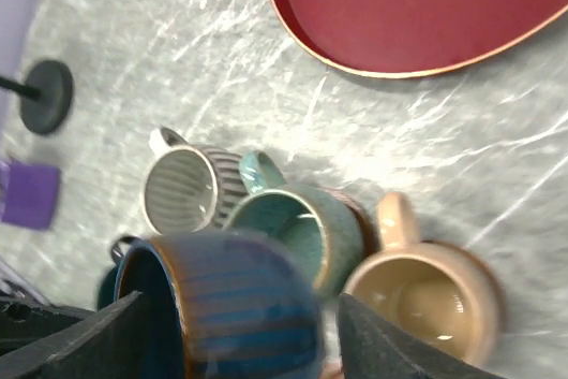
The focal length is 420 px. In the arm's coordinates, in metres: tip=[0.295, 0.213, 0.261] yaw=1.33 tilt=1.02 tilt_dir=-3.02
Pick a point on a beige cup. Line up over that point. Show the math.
Beige cup: at (428, 289)
Where the gripper would land: (241, 302)
Gap right in the picture ~ 0.024 m
Gap up in the picture ~ -0.003 m
Picture right, in the arm's axes = (cos(yaw), sin(yaw)) = (cos(1.33), sin(1.33)) = (0.238, 0.971)
Picture up, in the arm's axes = (-sin(yaw), cos(yaw)) = (-0.971, 0.238)
Move = gap right * picture right + gap up * picture up = 0.024 * (0.238, 0.971) + (-0.003) * (-0.971, 0.238) = (0.009, 0.023) m
New position = tip + move = (0.295, 0.213) + (0.009, 0.023) = (0.304, 0.236) m
Distance to move = sqrt(0.009**2 + 0.023**2) = 0.025 m
Lined up already (within 0.02 m)? 0.025 >= 0.02, so no
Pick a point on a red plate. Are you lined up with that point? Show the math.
Red plate: at (397, 37)
Where the gripper would land: (241, 302)
Gap right in the picture ~ 0.004 m
Gap up in the picture ~ 0.212 m
Picture right, in the arm's axes = (cos(yaw), sin(yaw)) = (cos(1.33), sin(1.33)) = (0.238, 0.971)
Picture up, in the arm's axes = (-sin(yaw), cos(yaw)) = (-0.971, 0.238)
Move = gap right * picture right + gap up * picture up = 0.004 * (0.238, 0.971) + 0.212 * (-0.971, 0.238) = (-0.205, 0.054) m
New position = tip + move = (0.295, 0.213) + (-0.205, 0.054) = (0.090, 0.267) m
Distance to move = sqrt((-0.205)**2 + 0.054**2) = 0.212 m
Lined up (within 0.02 m)? 0.212 >= 0.02, so no
